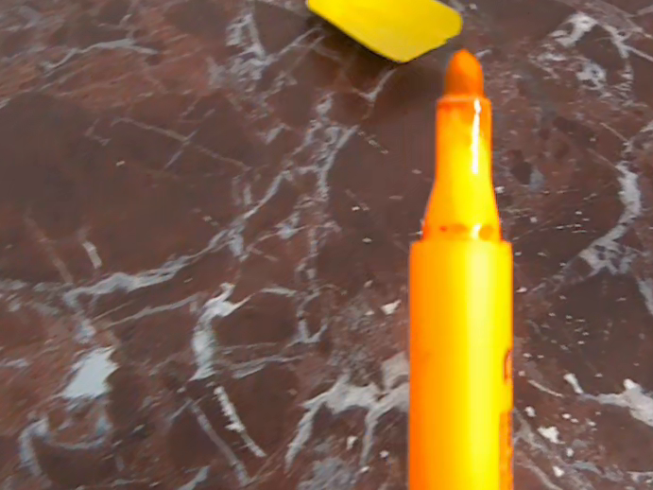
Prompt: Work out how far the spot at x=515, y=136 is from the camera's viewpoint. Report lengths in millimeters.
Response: Estimated at 363 mm.

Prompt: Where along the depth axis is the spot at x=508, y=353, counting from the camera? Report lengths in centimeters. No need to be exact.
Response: About 9 cm.

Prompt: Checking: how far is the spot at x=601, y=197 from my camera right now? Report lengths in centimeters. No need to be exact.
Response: 34 cm or so.

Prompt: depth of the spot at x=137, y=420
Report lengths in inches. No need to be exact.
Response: Maybe 10 in.

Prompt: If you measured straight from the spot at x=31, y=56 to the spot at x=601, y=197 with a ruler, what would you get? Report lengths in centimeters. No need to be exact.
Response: Around 30 cm.

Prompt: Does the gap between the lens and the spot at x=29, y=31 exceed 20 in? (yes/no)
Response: No

